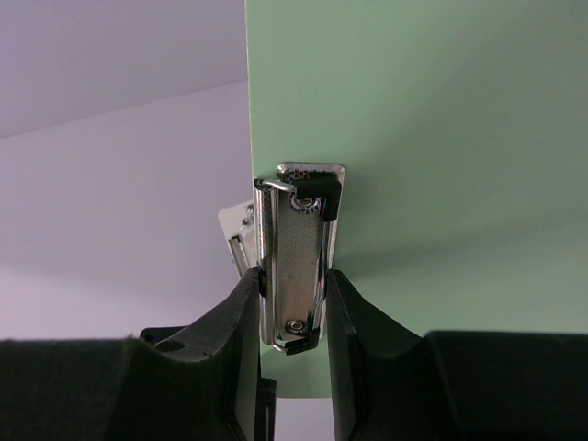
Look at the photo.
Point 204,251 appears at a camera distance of 841mm.
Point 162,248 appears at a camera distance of 821mm.
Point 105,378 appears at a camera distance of 32mm.
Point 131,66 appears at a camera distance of 678mm.
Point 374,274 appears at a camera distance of 151mm.
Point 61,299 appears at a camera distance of 766mm.
